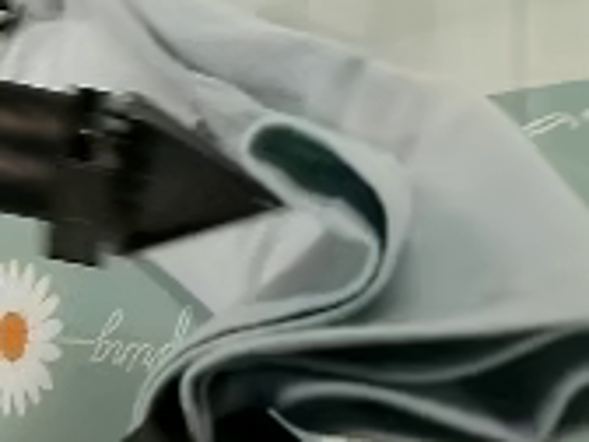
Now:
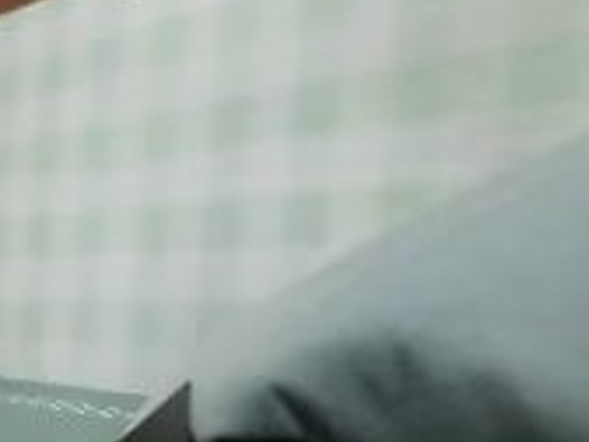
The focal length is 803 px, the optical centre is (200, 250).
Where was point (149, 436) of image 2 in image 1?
on the gripper
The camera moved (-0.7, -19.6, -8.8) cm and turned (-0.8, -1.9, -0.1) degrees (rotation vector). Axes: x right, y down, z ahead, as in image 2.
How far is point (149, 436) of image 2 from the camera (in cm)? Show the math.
Match in image 1: it moves with the camera, so can't triangulate
Estimated depth ≈ 15.8 cm
